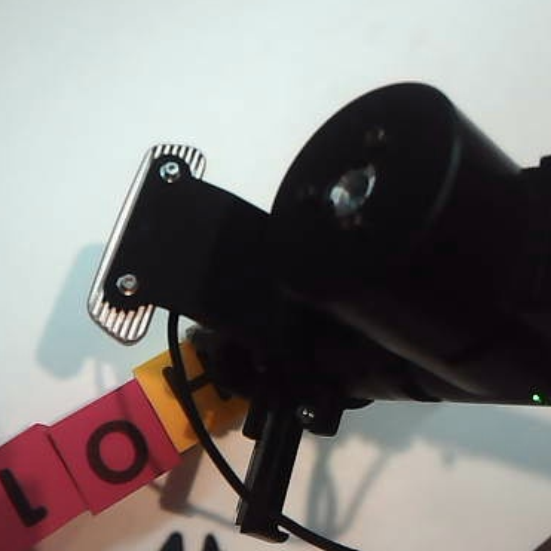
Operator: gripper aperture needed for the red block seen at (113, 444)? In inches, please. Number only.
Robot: 2.0
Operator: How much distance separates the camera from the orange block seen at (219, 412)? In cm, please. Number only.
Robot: 35.6
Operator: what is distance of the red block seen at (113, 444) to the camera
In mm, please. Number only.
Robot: 347
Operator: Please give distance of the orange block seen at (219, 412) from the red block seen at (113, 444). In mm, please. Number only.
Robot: 57
